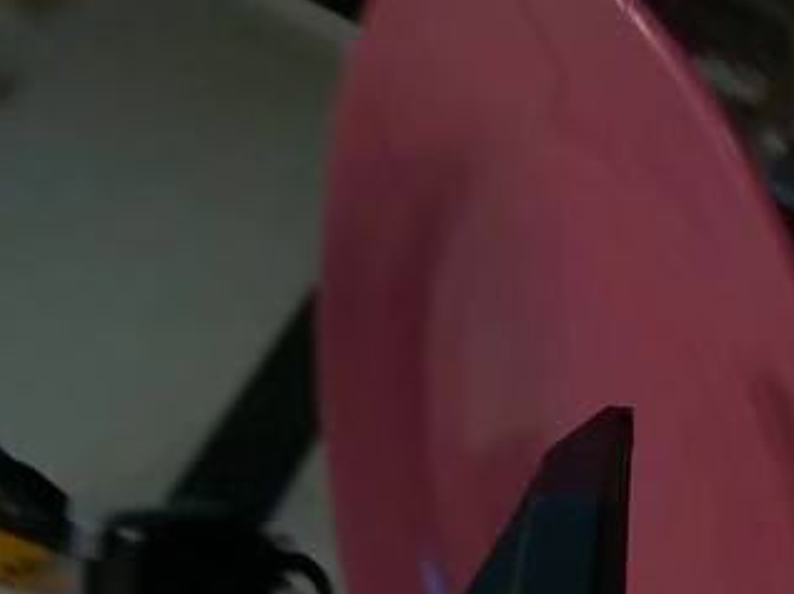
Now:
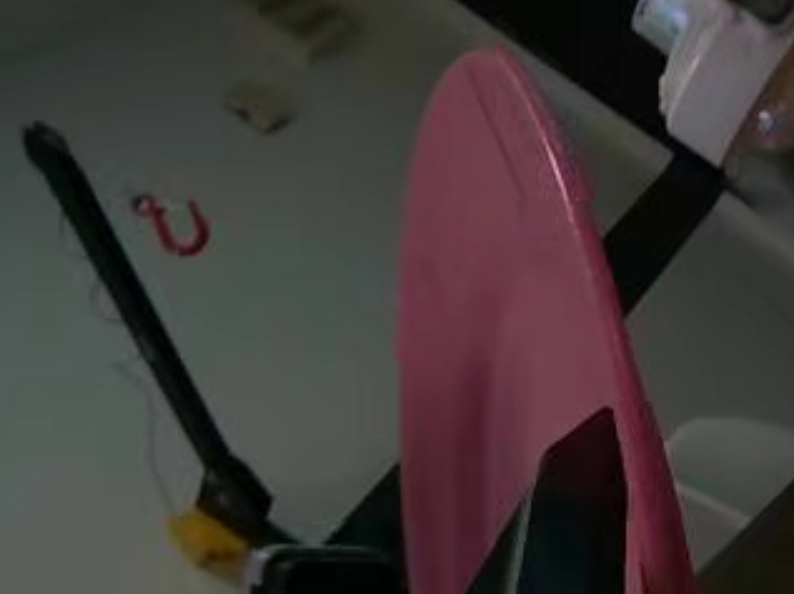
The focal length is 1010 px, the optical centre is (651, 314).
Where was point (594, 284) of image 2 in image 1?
moved
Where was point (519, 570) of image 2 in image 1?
on the gripper
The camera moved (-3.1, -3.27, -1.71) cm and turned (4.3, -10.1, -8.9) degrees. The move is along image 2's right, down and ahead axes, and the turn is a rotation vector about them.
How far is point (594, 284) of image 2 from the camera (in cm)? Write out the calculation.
Same point in image 1: it moved, so can't triangulate
Depth by eye ≈ 11.6 cm
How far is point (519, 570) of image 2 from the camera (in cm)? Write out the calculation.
Same point in image 1: it moves with the camera, so can't triangulate
Depth by eye ≈ 7.9 cm
